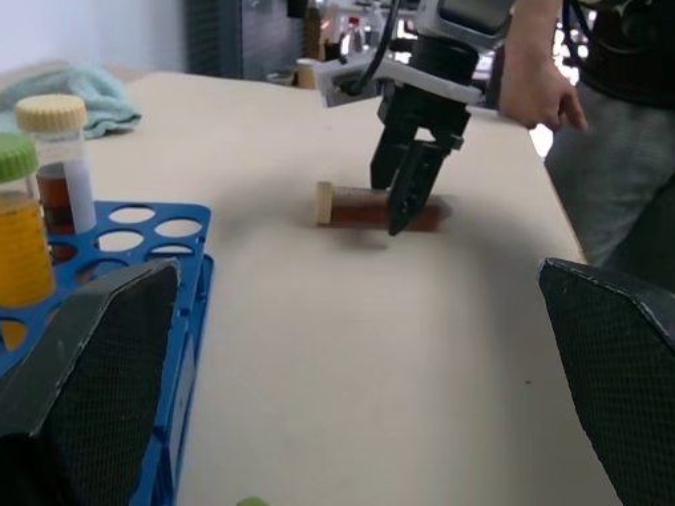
Not the pixel distance, the real one: how far is the spot at (28, 149) from the spot at (133, 299)?

About 170 millimetres

Estimate how far from the lens the spot at (110, 101) is.

About 599 millimetres

What's the distance from my viewpoint to the spot at (536, 116)?

About 773 millimetres

Let me know the depth of the spot at (206, 340).

About 286 millimetres

Please tell me the depth of the spot at (28, 149) as seen from the camera.

About 209 millimetres

What is the depth value of the spot at (133, 299)?

About 80 millimetres

Estimate how far from the lens the spot at (396, 191) is.

About 375 millimetres

